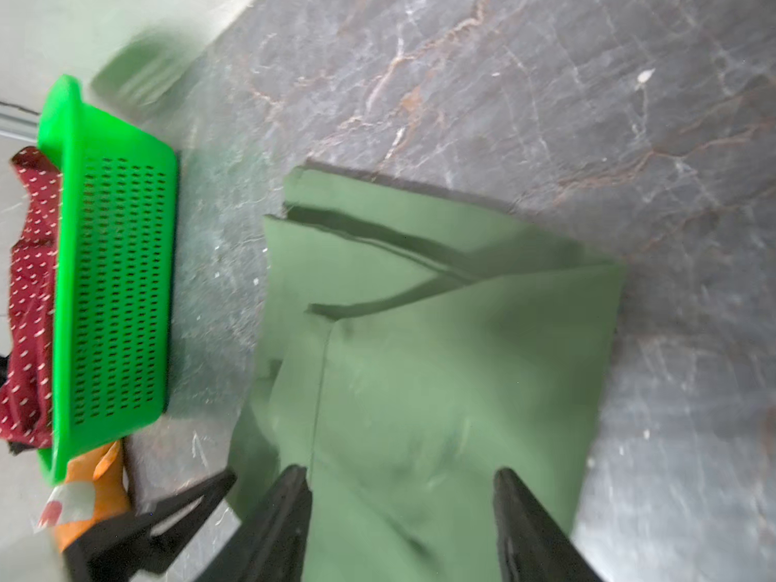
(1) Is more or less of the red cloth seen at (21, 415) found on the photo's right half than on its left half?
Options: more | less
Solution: less
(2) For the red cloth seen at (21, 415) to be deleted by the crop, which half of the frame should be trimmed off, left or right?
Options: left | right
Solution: left
